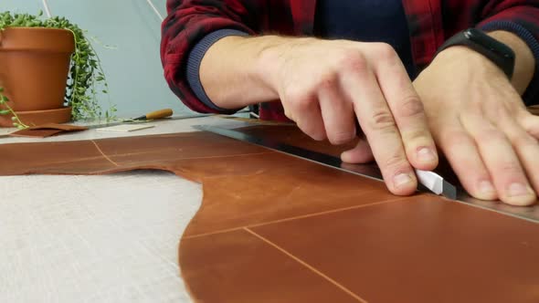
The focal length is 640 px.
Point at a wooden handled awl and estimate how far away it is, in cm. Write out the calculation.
Pixel: (156, 114)
Edges: (133, 119), (172, 111)
Apparent size = sqrt((172 - 133)^2 + (119 - 111)^2) = 40 px
Physical size ≈ 6.7 cm
Depth = focal length * physical size / apparent size = 640 * 6.7 / 40 = 107.2 cm
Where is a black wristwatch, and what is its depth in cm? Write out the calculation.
Pixel: (484, 48)
Edges: (453, 36), (513, 61)
Apparent size = sqrt((513 - 453)^2 + (61 - 36)^2) = 65 px
Physical size ≈ 6.6 cm
Depth = focal length * physical size / apparent size = 640 * 6.6 / 65 = 65.0 cm
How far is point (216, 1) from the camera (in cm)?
88.7
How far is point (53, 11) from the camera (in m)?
1.28
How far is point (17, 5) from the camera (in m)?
1.24
